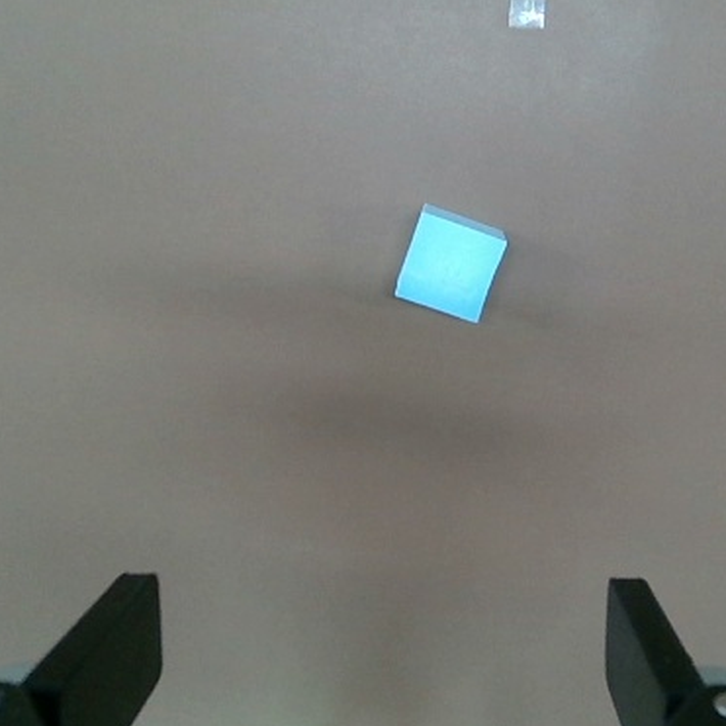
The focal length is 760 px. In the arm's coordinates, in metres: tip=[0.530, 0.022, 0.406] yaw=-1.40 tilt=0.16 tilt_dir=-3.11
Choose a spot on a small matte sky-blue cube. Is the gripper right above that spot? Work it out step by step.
Small matte sky-blue cube: at (456, 249)
Spot straight below the gripper: (431, 264)
Gap right in the image ≈ 0.017 m
Gap up in the image ≈ 0.010 m
Image right, in the arm's axes = (cos(yaw), sin(yaw)) = (cos(-1.40), sin(-1.40)) = (0.170, -0.985)
Image up, in the arm's axes = (-sin(yaw), cos(yaw)) = (0.985, 0.170)
Move = gap right · image right + gap up · image up = 0.017 · (0.170, -0.985) + 0.010 · (0.985, 0.170) = (0.013, -0.015) m
New position = tip + move = (0.530, 0.022) + (0.013, -0.015) = (0.543, 0.007) m
Length of the move = √(0.013² + (-0.015)²) = 0.01985 m
Lined up (within 0.02 m)? 0.01985 < 0.02, so yes
